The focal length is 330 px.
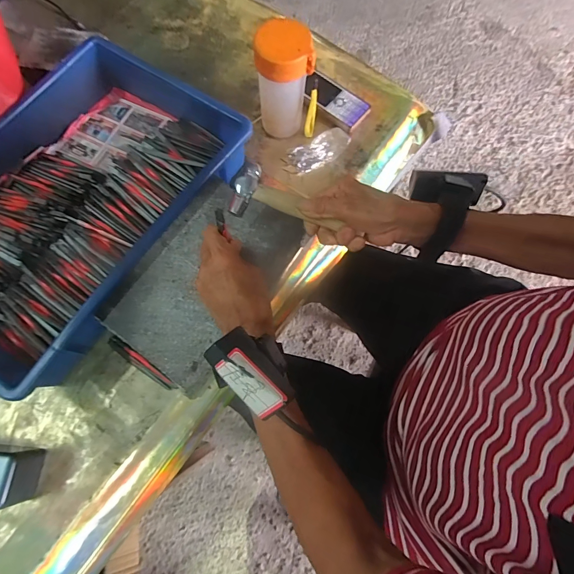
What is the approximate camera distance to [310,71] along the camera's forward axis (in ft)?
1.392

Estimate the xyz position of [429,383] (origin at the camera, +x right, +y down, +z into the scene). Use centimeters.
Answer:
(13.9, 9.6, 32.8)

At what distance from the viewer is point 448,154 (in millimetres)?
1168

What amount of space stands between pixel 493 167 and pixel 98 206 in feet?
4.011

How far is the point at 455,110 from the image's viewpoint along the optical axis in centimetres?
124.0

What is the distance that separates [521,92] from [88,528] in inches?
66.36

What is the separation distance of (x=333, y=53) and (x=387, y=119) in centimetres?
14.6

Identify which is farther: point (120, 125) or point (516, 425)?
point (120, 125)

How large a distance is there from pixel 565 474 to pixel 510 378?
3.05 inches

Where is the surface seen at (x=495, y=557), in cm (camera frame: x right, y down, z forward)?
(12.1, 15.8, 19.1)

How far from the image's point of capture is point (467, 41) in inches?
53.10

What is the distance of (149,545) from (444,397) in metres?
0.853

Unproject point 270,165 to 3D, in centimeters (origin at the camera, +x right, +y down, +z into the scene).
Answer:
(-2.7, -18.1, 51.0)

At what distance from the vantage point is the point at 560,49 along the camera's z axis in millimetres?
1318

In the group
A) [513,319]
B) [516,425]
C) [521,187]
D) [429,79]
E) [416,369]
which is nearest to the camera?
[516,425]

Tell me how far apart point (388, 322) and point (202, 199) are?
325 mm

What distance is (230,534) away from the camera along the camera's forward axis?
2.574 feet

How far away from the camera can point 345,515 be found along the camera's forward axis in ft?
0.794

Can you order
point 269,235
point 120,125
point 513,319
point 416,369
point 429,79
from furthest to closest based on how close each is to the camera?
point 429,79 → point 120,125 → point 269,235 → point 416,369 → point 513,319

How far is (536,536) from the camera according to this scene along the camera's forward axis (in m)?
0.186

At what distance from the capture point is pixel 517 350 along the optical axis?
0.846ft
